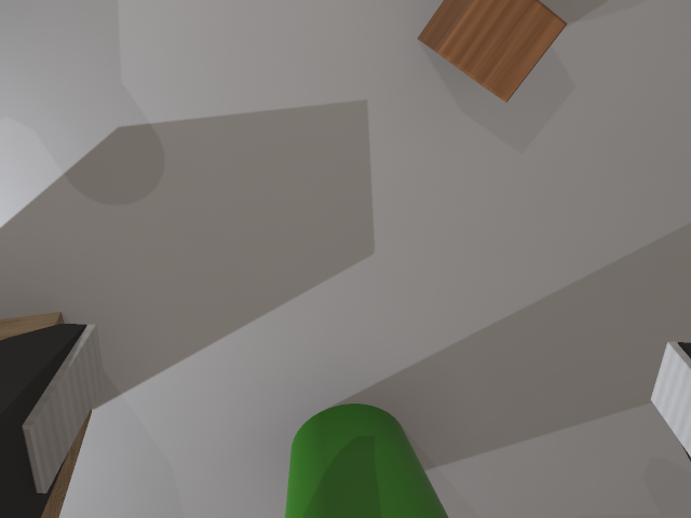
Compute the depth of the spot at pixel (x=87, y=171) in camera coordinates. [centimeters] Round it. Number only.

25

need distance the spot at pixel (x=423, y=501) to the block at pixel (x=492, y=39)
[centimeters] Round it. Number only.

17

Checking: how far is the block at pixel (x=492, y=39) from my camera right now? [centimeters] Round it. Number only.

21

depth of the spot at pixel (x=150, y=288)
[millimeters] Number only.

271

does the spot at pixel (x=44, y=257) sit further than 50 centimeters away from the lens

no

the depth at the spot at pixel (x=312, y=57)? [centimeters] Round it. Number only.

24

